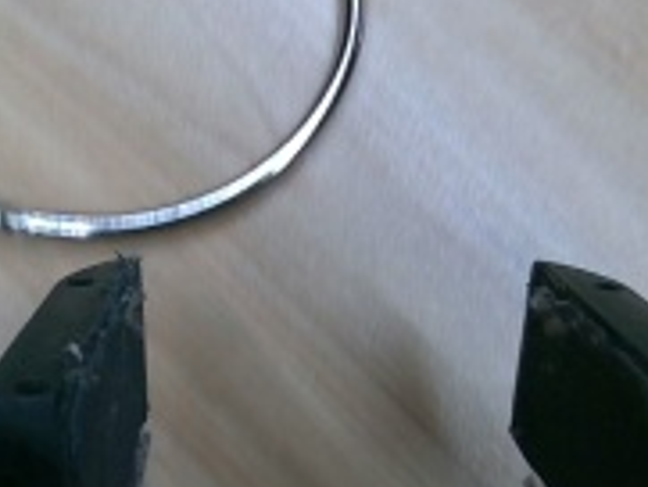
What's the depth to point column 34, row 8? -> Depth: 0.126 m.
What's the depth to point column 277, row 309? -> Depth: 0.123 m.
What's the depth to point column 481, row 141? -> Depth: 0.134 m.
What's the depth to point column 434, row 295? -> Depth: 0.128 m.
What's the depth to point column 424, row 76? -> Depth: 0.135 m.
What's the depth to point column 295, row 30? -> Depth: 0.133 m.
